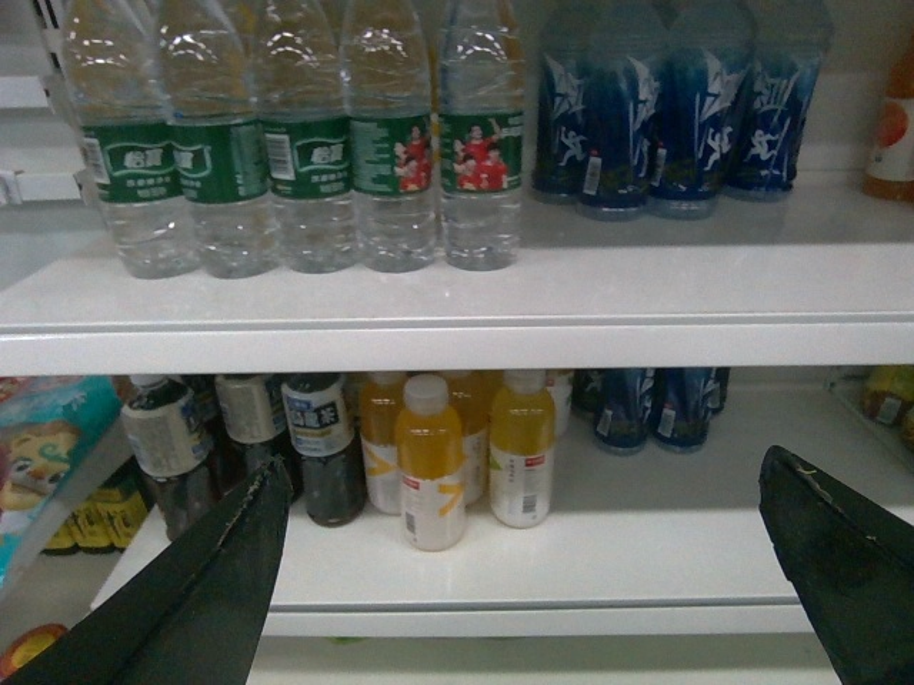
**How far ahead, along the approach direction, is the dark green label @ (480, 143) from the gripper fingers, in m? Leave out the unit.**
0.353

